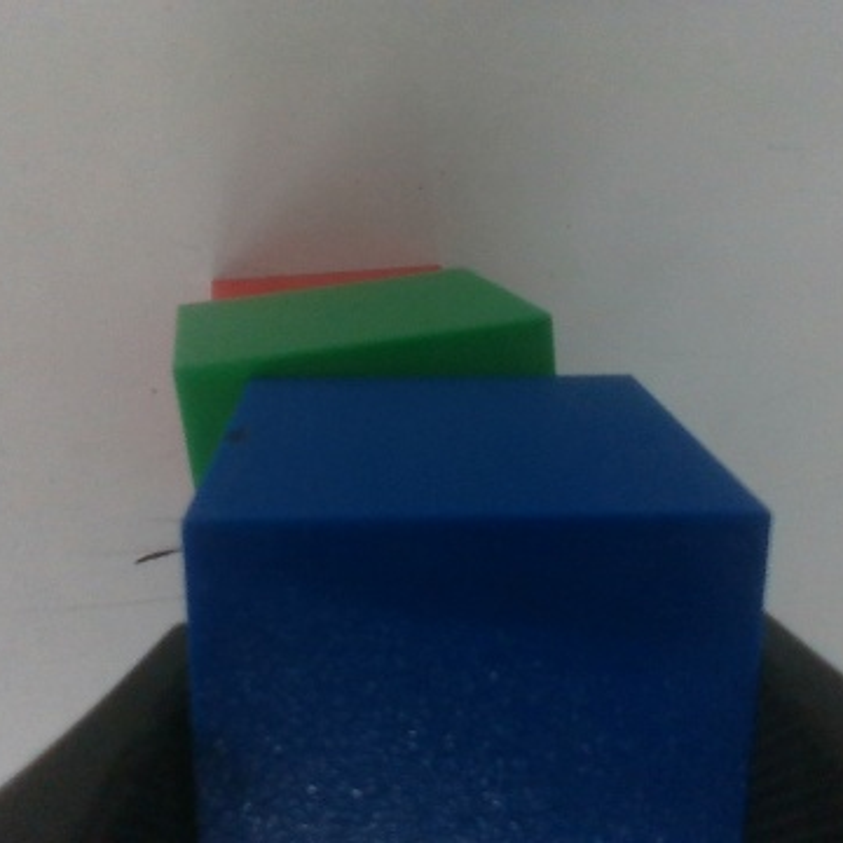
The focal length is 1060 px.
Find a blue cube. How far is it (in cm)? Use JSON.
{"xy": [474, 607], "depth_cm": 9.3}
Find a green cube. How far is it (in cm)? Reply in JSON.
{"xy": [354, 366], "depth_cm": 14.0}
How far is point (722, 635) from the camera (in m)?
0.106
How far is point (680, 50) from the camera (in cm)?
22.9
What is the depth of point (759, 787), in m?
0.101
